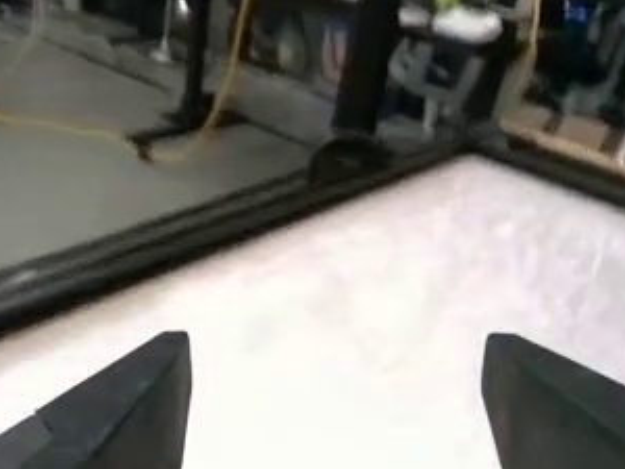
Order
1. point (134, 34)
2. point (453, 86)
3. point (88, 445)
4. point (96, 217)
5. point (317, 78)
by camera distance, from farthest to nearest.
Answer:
point (134, 34) → point (317, 78) → point (453, 86) → point (96, 217) → point (88, 445)

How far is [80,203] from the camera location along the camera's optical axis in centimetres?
206.2

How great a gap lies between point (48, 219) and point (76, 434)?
201.4 cm

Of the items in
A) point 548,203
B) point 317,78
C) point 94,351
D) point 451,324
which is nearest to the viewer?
point 94,351

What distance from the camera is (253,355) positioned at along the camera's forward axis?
36.4 centimetres

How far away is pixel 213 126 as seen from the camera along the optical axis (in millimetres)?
2863

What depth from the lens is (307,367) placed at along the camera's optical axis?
0.36 m

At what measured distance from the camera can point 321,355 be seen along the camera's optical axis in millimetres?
375

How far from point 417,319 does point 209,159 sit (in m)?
2.20

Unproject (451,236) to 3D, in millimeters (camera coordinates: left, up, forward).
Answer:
(-108, -2, 546)

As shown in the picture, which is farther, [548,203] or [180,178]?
[180,178]

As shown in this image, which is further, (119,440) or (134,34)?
(134,34)

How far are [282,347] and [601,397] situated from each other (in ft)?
1.00

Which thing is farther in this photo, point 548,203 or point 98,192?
point 98,192

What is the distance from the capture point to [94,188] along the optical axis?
7.119 ft

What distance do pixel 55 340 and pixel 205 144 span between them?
238.4 cm

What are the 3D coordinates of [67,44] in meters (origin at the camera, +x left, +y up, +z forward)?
(1.358, 1.050, 3.645)

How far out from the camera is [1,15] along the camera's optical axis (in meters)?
3.85

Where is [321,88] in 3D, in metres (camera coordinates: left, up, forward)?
(-0.039, 0.717, 3.350)

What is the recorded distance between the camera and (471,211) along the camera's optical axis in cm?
59.8

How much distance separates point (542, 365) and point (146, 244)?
35.8cm

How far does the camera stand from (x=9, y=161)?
7.361 feet

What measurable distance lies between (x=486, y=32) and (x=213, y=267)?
5.162 ft
